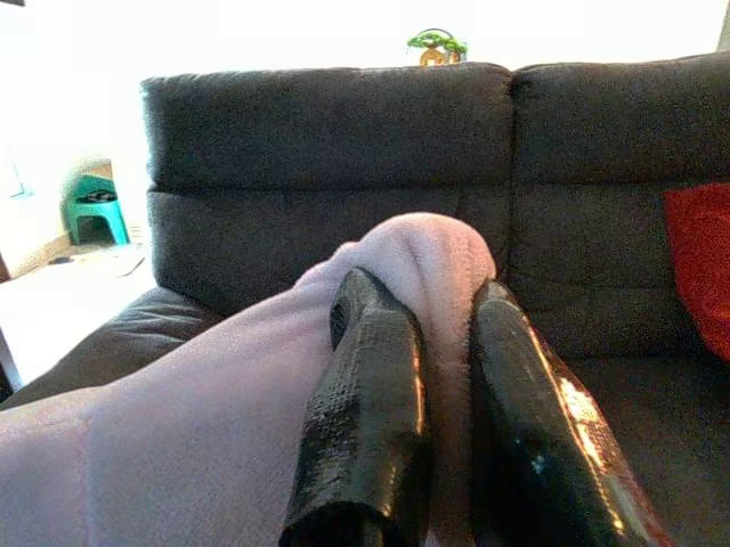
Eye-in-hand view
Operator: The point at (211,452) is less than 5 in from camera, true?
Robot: yes
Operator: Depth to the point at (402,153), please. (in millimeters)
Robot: 792 mm
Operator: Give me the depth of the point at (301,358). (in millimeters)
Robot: 98 mm
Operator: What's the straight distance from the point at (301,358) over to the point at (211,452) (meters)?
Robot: 0.025 m
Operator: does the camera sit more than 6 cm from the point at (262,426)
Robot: yes
